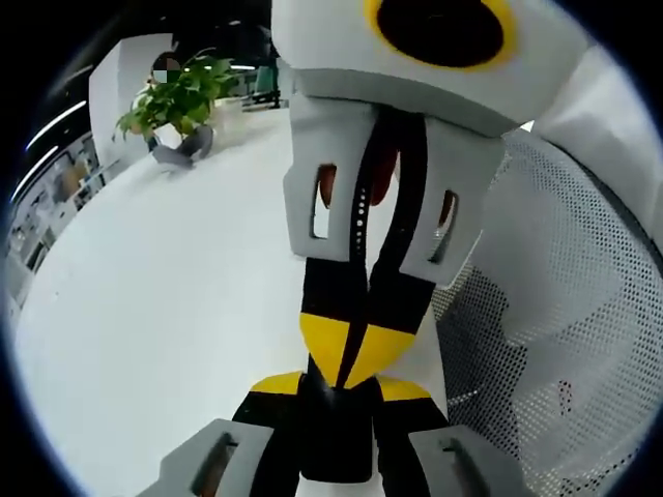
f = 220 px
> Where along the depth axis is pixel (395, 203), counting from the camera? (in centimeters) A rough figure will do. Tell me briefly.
In camera coordinates, pixel (395, 203) has a depth of 27 centimeters.
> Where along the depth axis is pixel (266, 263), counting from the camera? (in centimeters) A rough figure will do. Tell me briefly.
In camera coordinates, pixel (266, 263) has a depth of 19 centimeters.
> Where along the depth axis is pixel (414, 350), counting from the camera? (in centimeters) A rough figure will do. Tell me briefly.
In camera coordinates, pixel (414, 350) has a depth of 14 centimeters.
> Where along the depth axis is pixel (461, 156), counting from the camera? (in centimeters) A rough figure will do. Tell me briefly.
In camera coordinates, pixel (461, 156) has a depth of 6 centimeters.
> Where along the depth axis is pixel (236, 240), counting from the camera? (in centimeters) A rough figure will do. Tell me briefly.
In camera coordinates, pixel (236, 240) has a depth of 21 centimeters.
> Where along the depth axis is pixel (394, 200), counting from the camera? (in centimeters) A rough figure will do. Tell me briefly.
In camera coordinates, pixel (394, 200) has a depth of 28 centimeters.
